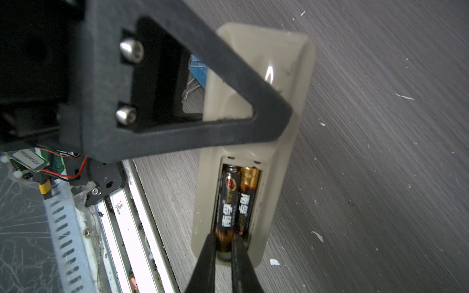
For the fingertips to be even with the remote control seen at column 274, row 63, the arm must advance 0.016 metres.
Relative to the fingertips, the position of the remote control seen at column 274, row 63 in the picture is higher.
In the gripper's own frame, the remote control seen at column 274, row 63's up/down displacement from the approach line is 0.086 metres up.
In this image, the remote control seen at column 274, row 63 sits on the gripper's right.
